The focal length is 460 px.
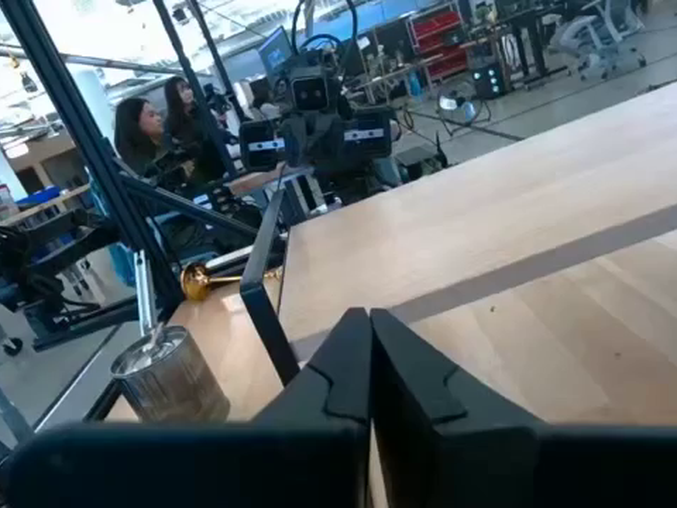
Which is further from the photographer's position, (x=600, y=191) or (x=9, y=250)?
(x=9, y=250)

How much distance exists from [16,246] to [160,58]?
331.0 centimetres

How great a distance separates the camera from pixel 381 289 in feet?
0.738

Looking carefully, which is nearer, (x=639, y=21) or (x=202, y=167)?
(x=202, y=167)

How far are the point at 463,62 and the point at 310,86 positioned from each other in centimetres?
380.6

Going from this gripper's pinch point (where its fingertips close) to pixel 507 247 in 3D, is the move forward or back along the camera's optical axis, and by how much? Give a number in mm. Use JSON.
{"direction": "forward", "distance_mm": 108}

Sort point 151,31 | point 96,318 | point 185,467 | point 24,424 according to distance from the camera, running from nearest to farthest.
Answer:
point 185,467 → point 96,318 → point 24,424 → point 151,31

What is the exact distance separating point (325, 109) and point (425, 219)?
33.1 cm

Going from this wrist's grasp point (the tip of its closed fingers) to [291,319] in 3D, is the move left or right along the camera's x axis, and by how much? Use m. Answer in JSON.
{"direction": "left", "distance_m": 0.032}

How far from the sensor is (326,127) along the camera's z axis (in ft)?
1.826

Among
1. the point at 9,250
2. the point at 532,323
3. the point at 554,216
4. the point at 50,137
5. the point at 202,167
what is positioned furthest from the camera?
the point at 50,137

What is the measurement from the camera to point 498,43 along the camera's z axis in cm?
390.5

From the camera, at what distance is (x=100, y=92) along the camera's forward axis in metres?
3.529

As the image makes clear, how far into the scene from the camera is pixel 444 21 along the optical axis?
3.797m

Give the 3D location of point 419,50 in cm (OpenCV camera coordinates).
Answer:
(68.5, -172.5, 386.0)

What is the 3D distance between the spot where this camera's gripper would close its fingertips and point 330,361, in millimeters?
35

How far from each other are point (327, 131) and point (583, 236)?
0.401 metres

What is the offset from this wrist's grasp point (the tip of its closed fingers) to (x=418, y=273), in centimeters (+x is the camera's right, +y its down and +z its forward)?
(3.1, -0.8, 11.7)

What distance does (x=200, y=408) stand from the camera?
404 millimetres

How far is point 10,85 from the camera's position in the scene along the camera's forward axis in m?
3.714

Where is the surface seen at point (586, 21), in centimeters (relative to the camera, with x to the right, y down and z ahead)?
(214.7, -201.3, 396.6)

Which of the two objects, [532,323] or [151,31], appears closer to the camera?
[532,323]

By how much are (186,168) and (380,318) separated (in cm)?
216.3

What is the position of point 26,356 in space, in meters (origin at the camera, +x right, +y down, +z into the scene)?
(-2.373, 0.777, 3.397)

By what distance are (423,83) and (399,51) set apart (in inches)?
13.37

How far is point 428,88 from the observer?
12.970 ft

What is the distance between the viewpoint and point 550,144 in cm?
33.6
